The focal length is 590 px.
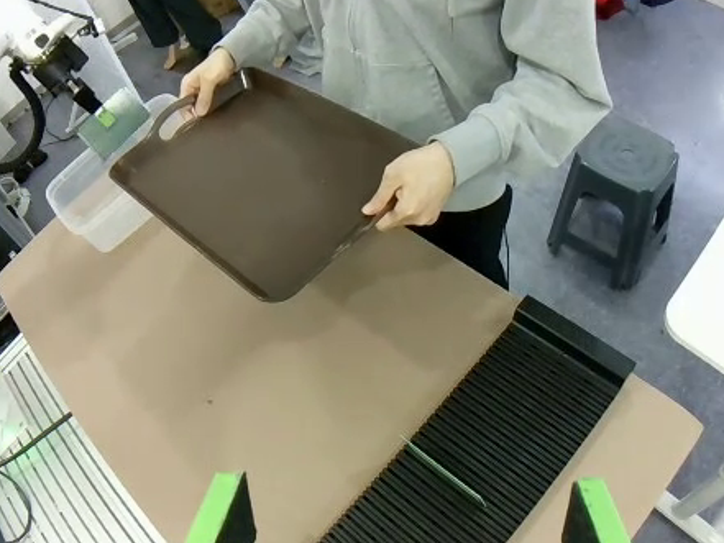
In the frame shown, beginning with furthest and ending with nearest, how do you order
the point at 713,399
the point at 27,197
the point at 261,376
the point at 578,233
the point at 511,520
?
the point at 27,197 > the point at 578,233 > the point at 713,399 > the point at 261,376 > the point at 511,520

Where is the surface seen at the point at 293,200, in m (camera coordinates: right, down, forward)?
(-0.089, -0.092, 0.753)

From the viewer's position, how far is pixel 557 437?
68.1cm

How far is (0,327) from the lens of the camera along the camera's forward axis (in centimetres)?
205.4

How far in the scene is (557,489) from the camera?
65.2cm

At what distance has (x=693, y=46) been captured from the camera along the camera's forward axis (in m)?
2.41

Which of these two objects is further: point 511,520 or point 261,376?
point 261,376

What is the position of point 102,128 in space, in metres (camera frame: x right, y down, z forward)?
(-0.461, -0.260, 0.956)

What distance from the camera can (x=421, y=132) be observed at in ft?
2.81

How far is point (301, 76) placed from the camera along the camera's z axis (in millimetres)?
2691

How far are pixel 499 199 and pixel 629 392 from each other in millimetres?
451

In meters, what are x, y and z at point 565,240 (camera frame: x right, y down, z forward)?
(0.657, -0.109, 1.824)

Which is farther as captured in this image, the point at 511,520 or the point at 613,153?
the point at 613,153

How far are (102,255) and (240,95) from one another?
1.349 feet

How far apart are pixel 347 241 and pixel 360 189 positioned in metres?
0.10

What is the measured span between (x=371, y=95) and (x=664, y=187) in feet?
3.62

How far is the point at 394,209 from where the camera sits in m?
0.68

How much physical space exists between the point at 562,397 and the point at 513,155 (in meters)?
0.32

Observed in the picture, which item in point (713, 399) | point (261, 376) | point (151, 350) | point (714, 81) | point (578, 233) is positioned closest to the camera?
point (261, 376)

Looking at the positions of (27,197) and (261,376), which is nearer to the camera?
(261,376)

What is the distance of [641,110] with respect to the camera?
2206 mm

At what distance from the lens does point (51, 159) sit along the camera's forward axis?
2.78 metres

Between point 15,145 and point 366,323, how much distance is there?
120.94 inches
